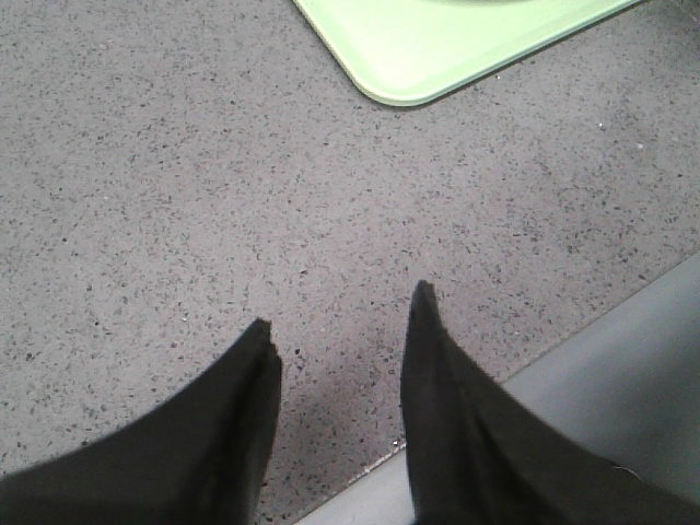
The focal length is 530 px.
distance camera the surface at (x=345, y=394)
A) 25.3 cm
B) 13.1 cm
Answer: A)
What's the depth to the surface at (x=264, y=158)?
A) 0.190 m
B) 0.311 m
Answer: B)
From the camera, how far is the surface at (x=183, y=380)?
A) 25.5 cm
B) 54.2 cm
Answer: A)
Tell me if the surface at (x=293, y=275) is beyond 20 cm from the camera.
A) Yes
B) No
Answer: A)
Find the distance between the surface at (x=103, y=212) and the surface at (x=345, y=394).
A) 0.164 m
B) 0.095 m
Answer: A)
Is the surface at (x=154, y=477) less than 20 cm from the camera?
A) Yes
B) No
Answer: A)
